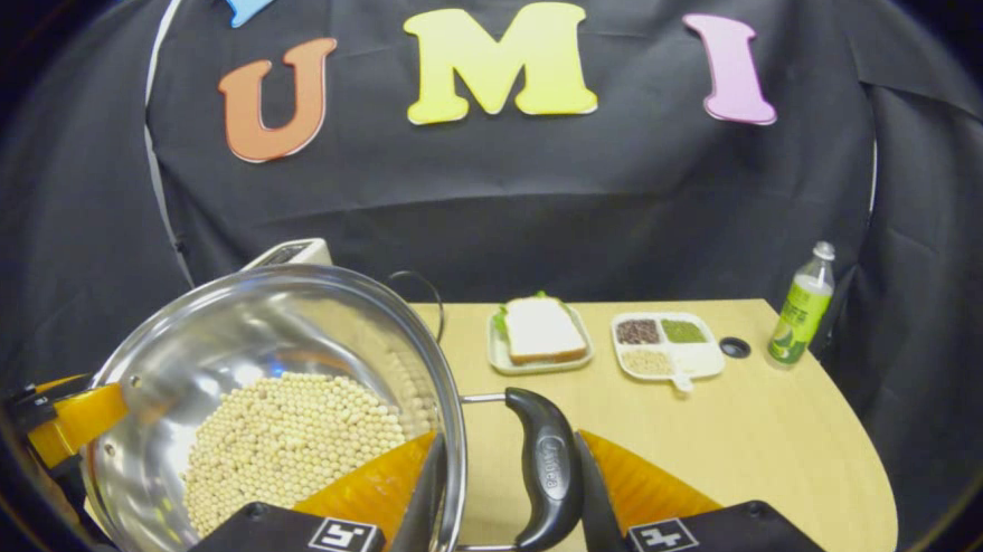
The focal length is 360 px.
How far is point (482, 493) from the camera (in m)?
0.318
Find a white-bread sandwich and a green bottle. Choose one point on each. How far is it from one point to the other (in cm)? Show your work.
White-bread sandwich: pixel (537, 326), depth ≈ 52.1 cm
Green bottle: pixel (810, 293), depth ≈ 34.7 cm
Offset in the image plane ≈ 36.1 cm
Depth offset = 52.1 - 34.7 = 17.4 cm
Distance = √(offset in the image plane² + depth offset²) = √(36.1² + 17.4²) = 40.1 cm
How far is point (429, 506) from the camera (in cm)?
9.2
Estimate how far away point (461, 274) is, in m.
0.751
